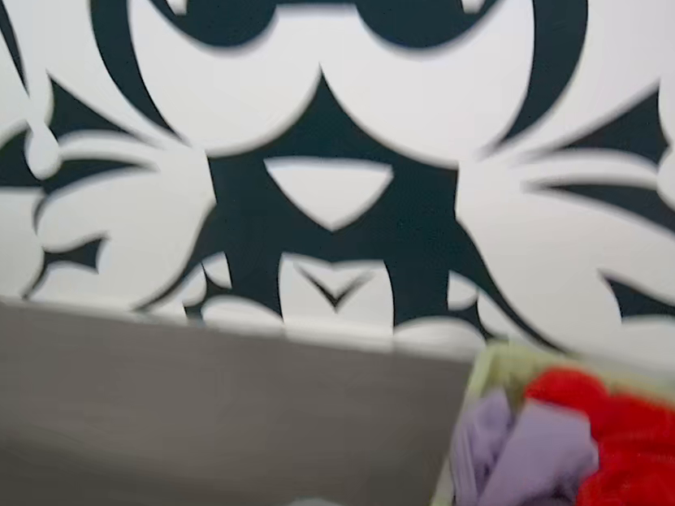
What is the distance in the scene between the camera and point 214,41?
450mm

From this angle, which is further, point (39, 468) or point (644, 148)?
point (39, 468)

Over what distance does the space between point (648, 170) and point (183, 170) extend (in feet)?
1.329

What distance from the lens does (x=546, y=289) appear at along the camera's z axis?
0.514 meters

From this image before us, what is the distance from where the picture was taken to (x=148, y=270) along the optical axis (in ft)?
2.001

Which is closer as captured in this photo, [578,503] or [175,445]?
[578,503]

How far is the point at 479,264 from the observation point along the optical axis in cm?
51.8

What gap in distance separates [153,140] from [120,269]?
0.170 meters

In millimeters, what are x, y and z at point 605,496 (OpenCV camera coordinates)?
(163, 140, 323)

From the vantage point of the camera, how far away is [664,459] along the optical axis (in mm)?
354

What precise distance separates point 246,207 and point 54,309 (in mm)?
273

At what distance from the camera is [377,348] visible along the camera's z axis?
0.553 m

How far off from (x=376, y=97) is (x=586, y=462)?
0.969ft

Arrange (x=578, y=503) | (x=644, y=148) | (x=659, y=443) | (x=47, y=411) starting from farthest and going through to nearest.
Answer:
(x=47, y=411), (x=644, y=148), (x=659, y=443), (x=578, y=503)

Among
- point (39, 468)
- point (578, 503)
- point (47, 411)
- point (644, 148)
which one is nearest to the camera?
point (578, 503)

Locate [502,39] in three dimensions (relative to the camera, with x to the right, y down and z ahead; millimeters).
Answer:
(118, -142, 404)

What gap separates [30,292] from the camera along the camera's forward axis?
671mm

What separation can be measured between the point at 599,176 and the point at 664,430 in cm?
19.0

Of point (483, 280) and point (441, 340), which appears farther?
point (441, 340)

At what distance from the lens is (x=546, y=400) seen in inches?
15.72

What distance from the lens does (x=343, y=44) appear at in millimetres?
431

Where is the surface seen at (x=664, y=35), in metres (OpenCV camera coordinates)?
(0.223, -0.138, 0.383)

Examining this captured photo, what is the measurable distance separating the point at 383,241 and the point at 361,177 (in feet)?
0.218
